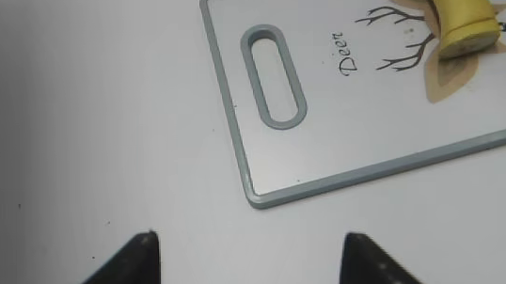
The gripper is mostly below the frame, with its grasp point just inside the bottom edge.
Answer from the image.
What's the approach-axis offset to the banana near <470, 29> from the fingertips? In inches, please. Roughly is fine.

11in

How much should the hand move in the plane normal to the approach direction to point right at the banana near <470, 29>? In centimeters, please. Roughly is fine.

Right: 17cm, up: 3cm

